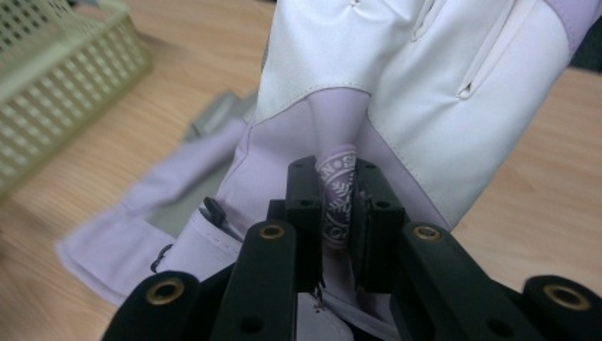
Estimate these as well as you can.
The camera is 26.6 cm above the table.
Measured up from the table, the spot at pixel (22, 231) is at 0.0 cm.
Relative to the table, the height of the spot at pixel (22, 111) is 6.2 cm.
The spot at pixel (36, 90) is 7.1 cm above the table.
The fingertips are 16.7 cm off the table.
